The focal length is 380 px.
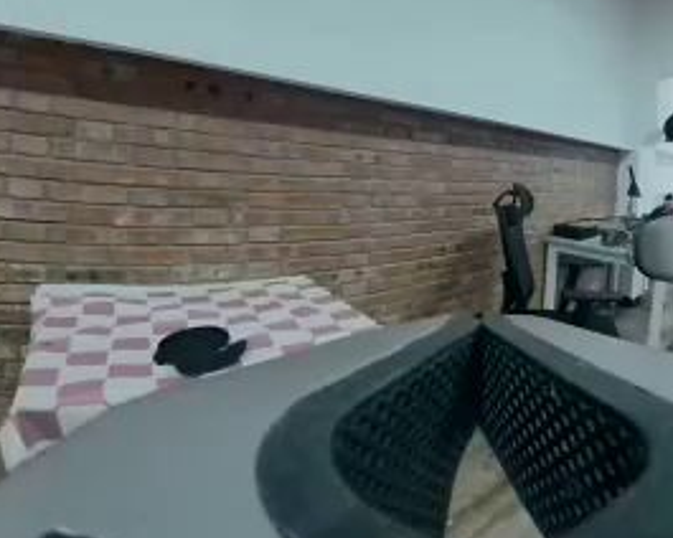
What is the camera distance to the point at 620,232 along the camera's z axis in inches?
72.51

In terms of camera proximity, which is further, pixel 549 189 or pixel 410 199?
pixel 549 189

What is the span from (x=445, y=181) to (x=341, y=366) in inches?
65.85

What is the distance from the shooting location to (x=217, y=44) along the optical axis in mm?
1028

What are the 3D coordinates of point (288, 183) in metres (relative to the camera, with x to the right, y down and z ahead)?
(-0.175, -0.288, 1.379)

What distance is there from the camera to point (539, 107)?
1.623 metres

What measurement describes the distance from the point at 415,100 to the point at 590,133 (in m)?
1.349

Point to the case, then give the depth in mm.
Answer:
(199, 348), 896 mm

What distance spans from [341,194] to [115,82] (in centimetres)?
84.4

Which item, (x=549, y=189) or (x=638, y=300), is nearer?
(x=549, y=189)

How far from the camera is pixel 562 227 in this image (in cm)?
204.6

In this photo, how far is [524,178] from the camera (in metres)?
1.872

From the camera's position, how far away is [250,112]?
125.4 cm

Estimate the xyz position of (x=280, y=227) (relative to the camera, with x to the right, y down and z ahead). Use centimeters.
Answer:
(-19.7, -14.1, 141.2)

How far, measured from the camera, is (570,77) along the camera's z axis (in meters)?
1.671

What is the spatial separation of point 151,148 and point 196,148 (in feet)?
0.458

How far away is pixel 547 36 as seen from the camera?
5.001ft

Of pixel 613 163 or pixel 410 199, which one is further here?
pixel 613 163
